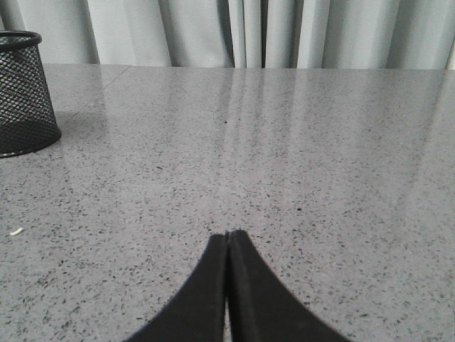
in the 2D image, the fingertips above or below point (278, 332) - above
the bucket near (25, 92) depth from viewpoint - 31 centimeters
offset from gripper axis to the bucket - left: 18 centimeters and up: 2 centimeters
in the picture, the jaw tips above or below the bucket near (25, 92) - below
